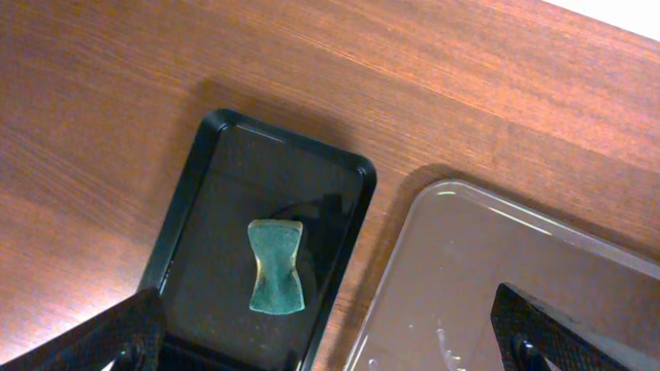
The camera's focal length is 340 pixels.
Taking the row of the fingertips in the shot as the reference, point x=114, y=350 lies below it.
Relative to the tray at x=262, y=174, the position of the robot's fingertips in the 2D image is lower.
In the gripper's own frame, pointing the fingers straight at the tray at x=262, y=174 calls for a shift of 0.08m to the left and 0.08m down.
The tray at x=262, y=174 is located 0.29m from the end effector's fingertips.
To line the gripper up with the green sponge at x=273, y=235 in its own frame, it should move 0.06m to the left and 0.12m down.
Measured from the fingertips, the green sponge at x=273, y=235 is 0.25m away.
